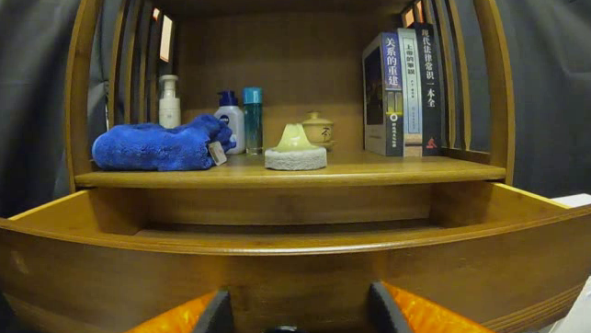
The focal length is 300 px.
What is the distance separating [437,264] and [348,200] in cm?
33.5

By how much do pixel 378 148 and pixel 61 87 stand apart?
3.540ft

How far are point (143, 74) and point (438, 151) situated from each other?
21.64 inches

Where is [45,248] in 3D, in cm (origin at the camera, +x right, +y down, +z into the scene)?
(-16.9, 6.2, 14.2)

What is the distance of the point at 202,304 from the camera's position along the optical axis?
0.13 metres

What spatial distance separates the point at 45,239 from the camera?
142mm

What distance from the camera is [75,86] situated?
11.74 inches

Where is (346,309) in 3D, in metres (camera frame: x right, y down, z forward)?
(0.027, 0.089, 0.145)

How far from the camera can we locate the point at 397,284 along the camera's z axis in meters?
0.14

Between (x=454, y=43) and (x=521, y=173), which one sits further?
(x=521, y=173)

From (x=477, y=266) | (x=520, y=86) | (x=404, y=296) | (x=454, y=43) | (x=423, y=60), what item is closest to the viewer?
(x=404, y=296)

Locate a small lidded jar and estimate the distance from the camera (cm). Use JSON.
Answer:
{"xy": [317, 129], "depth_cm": 56.2}

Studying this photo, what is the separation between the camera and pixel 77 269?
0.472 feet

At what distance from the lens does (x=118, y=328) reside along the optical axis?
0.488 feet

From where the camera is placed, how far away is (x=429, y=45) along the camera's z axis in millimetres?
445

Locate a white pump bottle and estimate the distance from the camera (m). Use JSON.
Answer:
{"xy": [168, 102], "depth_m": 0.548}

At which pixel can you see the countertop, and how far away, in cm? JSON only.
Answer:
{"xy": [344, 171], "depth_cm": 32.5}

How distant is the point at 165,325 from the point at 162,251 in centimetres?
5.1

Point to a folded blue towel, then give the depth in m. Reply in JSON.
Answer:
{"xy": [156, 144], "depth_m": 0.333}

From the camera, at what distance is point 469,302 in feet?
0.49

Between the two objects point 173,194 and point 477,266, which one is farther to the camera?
point 173,194
